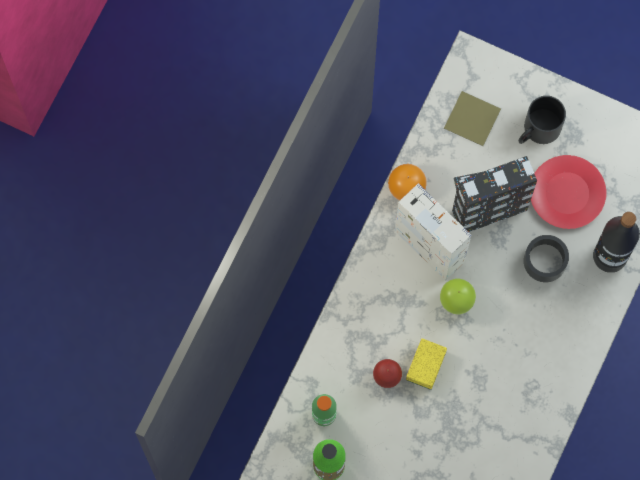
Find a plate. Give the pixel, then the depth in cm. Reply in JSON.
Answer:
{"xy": [568, 192], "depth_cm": 488.2}

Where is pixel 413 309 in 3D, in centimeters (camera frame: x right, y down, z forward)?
(20.2, 15.0, 481.7)

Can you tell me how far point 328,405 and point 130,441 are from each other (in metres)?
1.120

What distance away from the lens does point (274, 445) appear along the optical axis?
4.740m

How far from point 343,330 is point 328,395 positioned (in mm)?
189

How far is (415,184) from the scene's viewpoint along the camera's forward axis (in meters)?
4.814

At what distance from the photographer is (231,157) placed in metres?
5.817

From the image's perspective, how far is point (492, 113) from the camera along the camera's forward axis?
4.930 m

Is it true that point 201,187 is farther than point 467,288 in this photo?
Yes

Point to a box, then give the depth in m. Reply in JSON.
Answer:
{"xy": [432, 231], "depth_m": 4.625}

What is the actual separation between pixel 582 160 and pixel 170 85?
139.7 cm

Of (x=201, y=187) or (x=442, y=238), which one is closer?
(x=442, y=238)

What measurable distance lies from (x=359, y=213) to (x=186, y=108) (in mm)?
536

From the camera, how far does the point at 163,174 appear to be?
5805 mm

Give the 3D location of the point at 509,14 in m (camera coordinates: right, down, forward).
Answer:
(0.504, -0.599, 5.921)

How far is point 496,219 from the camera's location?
4.843m

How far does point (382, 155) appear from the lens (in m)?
5.819

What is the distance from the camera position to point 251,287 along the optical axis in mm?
5142
